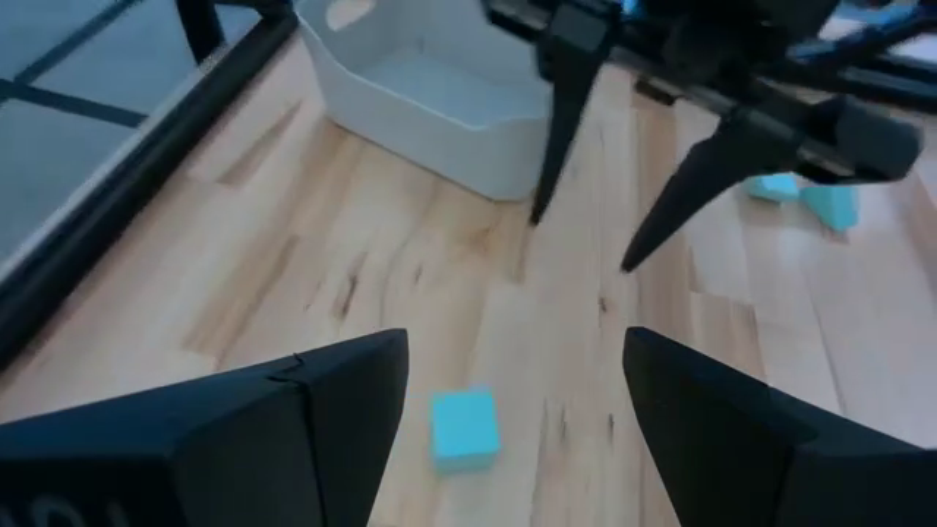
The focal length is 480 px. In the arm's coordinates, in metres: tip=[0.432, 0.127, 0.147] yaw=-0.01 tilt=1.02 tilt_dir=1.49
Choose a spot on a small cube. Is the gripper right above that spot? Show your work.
Small cube: at (466, 441)
Spot straight below the gripper: (460, 501)
Error right in the picture ~ 0.000 m
Error up in the picture ~ 0.019 m
Picture right, in the arm's axes = (cos(yaw), sin(yaw)) = (cos(-0.01), sin(-0.01)) = (1.000, -0.010)
Picture up, in the arm's axes = (-sin(yaw), cos(yaw)) = (0.010, 1.000)
Move = error right * picture right + error up * picture up = 0.000 * (1.000, -0.010) + 0.019 * (0.010, 1.000) = (0.000, 0.019) m
Goal = tip + move = (0.432, 0.127) + (0.000, 0.019) = (0.432, 0.146) m
Length of the move = sqrt(0.000**2 + 0.019**2) = 0.019 m
Lined up (within 0.02 m)? 0.019 < 0.02, so yes
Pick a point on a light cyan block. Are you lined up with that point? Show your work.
Light cyan block: at (772, 188)
Spot straight below the gripper: (460, 501)
Error right in the picture ~ 0.236 m
Error up in the picture ~ 0.224 m
Picture right, in the arm's axes = (cos(yaw), sin(yaw)) = (cos(-0.01), sin(-0.01)) = (1.000, -0.010)
Picture up, in the arm's axes = (-sin(yaw), cos(yaw)) = (0.010, 1.000)
Move = error right * picture right + error up * picture up = 0.236 * (1.000, -0.010) + 0.224 * (0.010, 1.000) = (0.238, 0.222) m
Goal = tip + move = (0.432, 0.127) + (0.238, 0.222) = (0.670, 0.349) m
Length of the move = sqrt(0.238**2 + 0.222**2) = 0.325 m
Lined up (within 0.02 m)? 0.325 >= 0.02, so no
